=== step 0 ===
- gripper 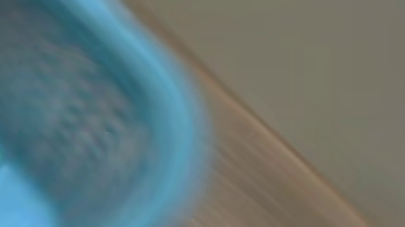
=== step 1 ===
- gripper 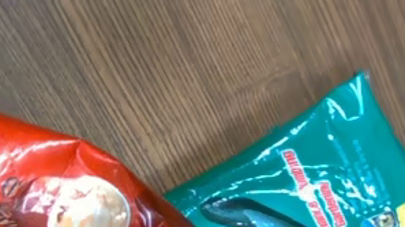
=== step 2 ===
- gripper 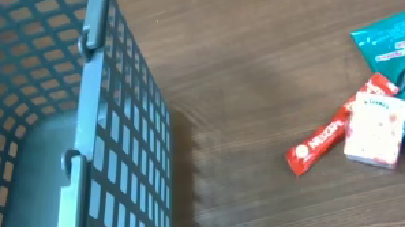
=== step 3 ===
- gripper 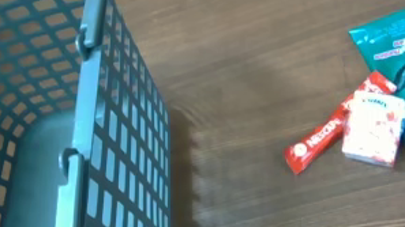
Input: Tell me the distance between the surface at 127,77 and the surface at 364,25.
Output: 342mm
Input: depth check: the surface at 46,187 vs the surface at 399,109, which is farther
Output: the surface at 46,187
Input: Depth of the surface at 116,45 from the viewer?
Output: 407mm
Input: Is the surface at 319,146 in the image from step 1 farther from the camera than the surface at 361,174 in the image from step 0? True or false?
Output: false
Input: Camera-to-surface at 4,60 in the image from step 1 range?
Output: 210mm
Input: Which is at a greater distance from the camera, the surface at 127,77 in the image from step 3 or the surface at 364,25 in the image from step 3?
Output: the surface at 364,25 in the image from step 3
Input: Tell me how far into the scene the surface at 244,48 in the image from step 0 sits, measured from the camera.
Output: 575mm
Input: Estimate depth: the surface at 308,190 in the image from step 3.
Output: 502mm
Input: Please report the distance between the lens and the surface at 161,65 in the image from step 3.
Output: 674mm
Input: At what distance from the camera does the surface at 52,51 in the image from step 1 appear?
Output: 214mm
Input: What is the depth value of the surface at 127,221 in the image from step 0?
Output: 211mm
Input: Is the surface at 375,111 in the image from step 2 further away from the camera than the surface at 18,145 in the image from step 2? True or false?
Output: false
